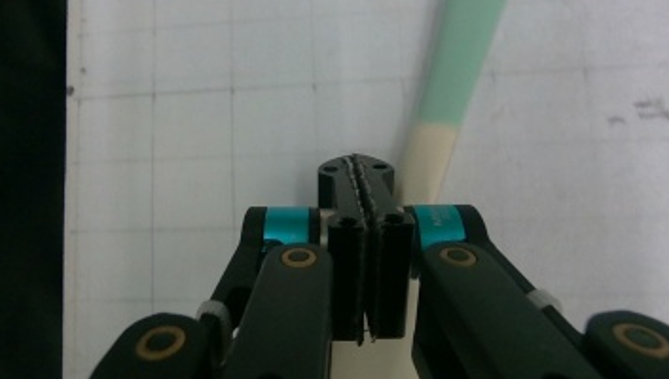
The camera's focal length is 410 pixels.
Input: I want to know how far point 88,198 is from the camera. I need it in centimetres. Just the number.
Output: 11.5
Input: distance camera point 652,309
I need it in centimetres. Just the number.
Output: 10.9
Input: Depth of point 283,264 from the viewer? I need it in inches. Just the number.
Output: 2.6
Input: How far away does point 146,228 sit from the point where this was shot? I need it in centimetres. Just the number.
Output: 11.4
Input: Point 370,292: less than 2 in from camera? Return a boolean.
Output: False
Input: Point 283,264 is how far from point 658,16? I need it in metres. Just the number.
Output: 0.120
